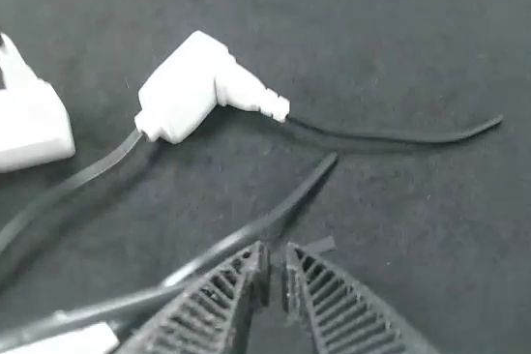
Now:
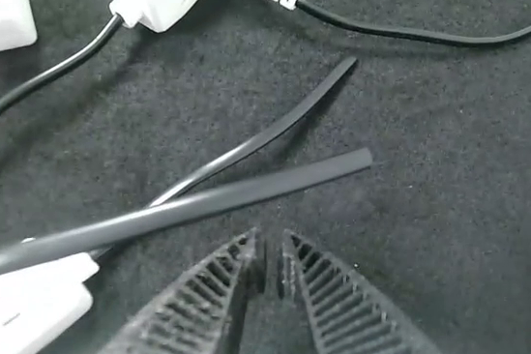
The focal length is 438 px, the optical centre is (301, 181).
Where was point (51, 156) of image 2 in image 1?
[80, 244]
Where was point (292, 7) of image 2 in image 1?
[283, 120]
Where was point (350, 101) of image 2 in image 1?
[334, 191]
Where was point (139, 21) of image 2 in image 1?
[160, 136]
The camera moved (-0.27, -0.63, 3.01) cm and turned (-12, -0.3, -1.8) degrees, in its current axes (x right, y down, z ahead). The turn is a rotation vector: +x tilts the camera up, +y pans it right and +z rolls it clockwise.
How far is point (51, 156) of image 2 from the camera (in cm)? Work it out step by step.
Same point in image 1: (80, 244)
Lens distortion: small
With the camera's turn undone = (80, 244) rotated by (12, 0.3, 1.8) degrees = (84, 145)
Shift in x = 84 - 51 = 33 px
Pixels from centre = 84 - 301 = -217 px
Depth = (focal length * move right - pixels from centre * move ahead) / shift = (438 * (-0.27) - (-217) * 3.01) / 33 = (-118.26 - (-653.17)) / 33 = 534.91 / 33 = 16.2 cm
